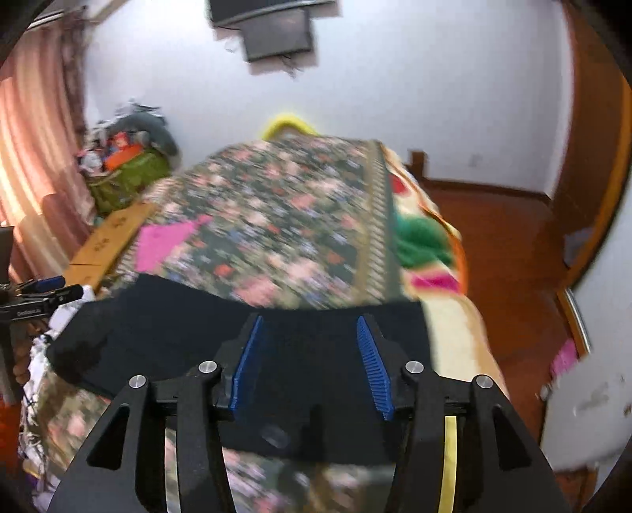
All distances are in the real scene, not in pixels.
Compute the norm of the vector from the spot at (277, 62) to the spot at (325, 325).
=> Around 1508 millimetres, point to point.
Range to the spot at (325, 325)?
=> The camera is 274 millimetres from the spot at (325, 325).
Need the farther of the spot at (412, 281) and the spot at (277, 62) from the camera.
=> It's the spot at (277, 62).
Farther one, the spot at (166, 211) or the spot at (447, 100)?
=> The spot at (447, 100).
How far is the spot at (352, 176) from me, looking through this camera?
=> 564 millimetres, roughly.
